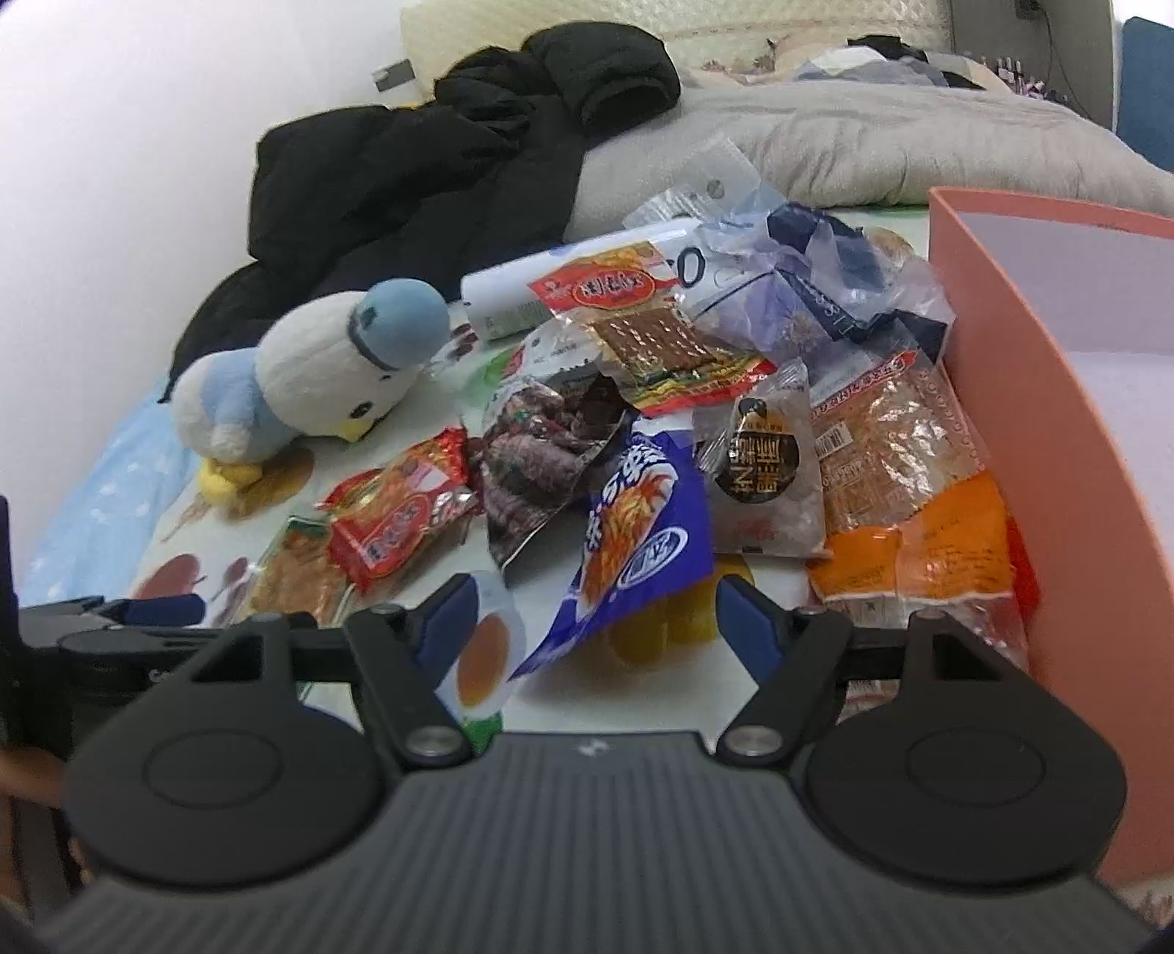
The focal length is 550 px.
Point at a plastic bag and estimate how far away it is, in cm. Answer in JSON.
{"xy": [764, 468], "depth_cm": 23.8}
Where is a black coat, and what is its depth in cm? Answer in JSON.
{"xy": [462, 183], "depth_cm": 53.5}
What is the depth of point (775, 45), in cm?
127.4
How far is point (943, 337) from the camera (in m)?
0.242
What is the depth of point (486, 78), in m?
0.636
